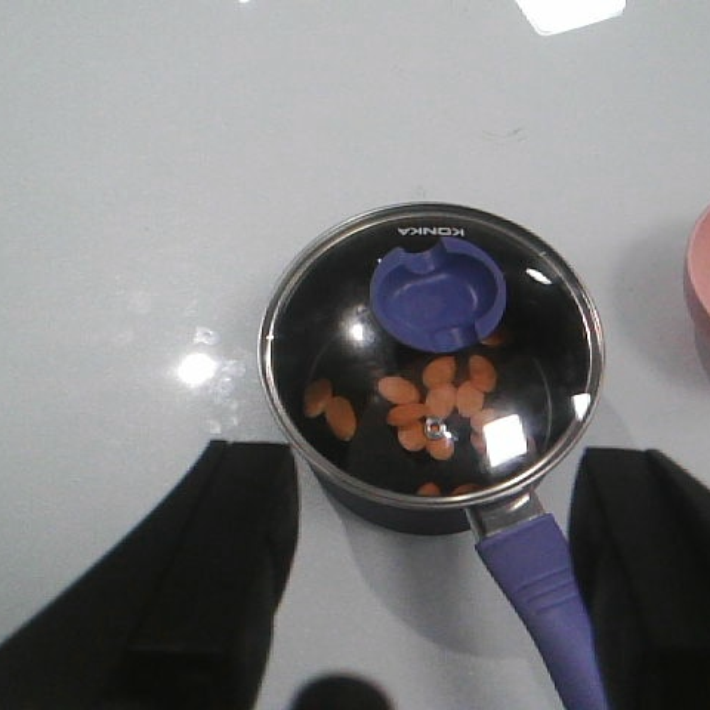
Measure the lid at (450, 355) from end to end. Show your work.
Actual span ≈ 17.1 cm
Opposite edges: (261, 355), (602, 355)
Span in pixels = 602 - 261 = 341 px
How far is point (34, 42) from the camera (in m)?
0.591
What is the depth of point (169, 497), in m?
0.092
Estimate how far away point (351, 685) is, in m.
0.371
